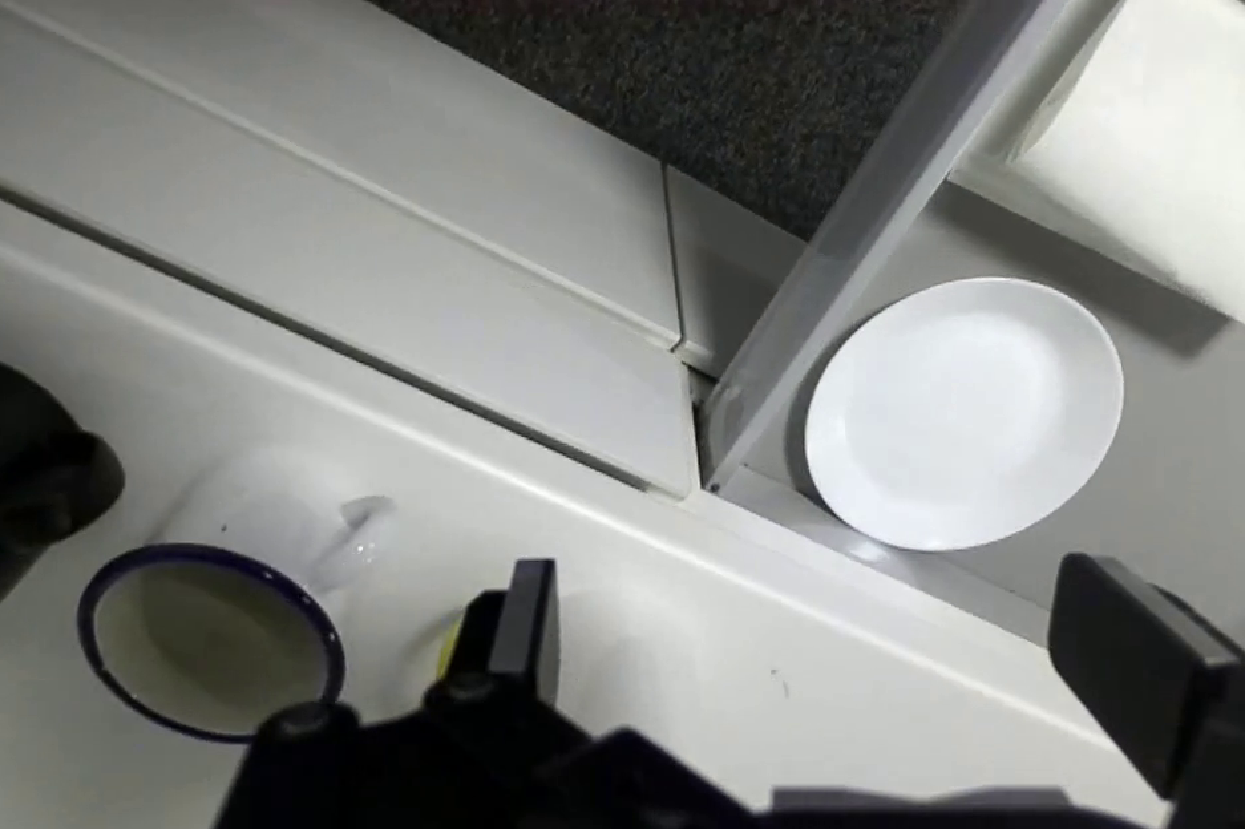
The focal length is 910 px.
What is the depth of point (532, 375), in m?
0.463
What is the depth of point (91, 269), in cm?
34.5
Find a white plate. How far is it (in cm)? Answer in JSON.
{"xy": [966, 407], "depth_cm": 56.8}
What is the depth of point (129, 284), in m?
0.350
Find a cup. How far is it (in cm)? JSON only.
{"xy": [203, 619], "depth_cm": 37.9}
